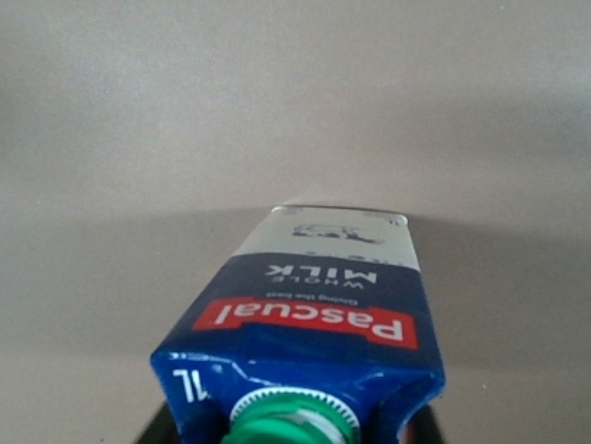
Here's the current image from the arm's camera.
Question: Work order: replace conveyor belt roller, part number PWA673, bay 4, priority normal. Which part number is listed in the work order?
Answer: The part number listed is PWA673.

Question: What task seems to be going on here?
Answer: Gripping or moving a drink container

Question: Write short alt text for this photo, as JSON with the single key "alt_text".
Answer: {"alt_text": "A blue and white Pascual whole milk carton with a green cap, seen upside down against a plain greyish-brown surface."}

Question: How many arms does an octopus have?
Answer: An octopus has eight arms.

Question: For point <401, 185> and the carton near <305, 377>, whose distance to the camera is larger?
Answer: Point <401, 185>

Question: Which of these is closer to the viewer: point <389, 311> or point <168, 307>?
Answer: Point <389, 311>

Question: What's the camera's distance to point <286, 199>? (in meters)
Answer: Approximately 0.309 metres

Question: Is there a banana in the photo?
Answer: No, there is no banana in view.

